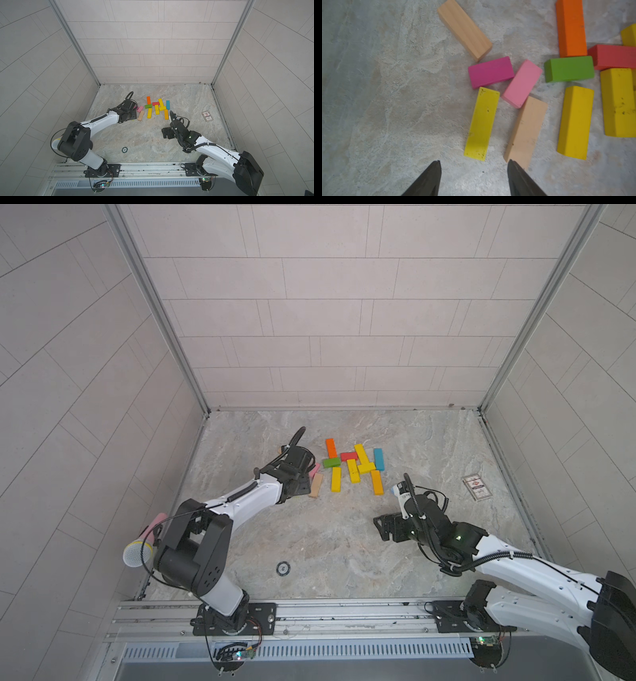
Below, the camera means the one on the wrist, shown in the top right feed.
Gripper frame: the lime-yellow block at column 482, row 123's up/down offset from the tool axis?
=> Up by 2 mm.
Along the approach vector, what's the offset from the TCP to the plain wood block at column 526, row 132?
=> 47 mm.
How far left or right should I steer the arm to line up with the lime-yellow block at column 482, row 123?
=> Right by 10 mm.
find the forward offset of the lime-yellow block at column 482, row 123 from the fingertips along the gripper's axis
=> 52 mm.
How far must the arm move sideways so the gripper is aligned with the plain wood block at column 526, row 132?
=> Right by 66 mm.
